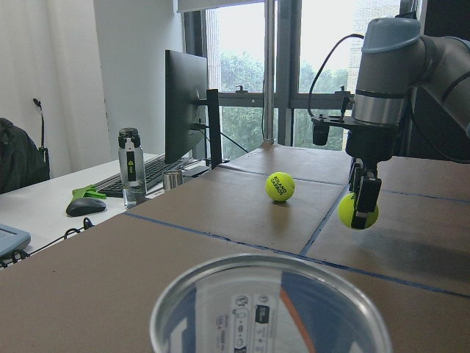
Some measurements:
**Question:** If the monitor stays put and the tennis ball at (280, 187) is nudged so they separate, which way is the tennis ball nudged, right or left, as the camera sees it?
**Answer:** right

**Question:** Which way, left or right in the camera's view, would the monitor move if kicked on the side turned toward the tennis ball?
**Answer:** left

